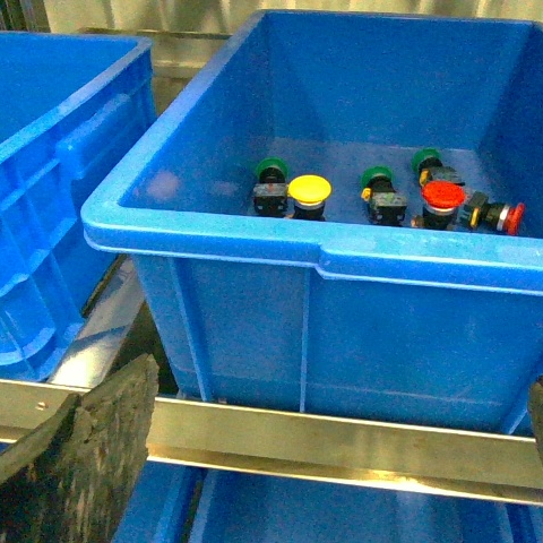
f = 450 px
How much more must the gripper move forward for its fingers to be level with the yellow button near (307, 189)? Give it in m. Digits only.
0.348
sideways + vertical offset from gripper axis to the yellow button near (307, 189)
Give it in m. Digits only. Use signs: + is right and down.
[-0.002, 0.078]
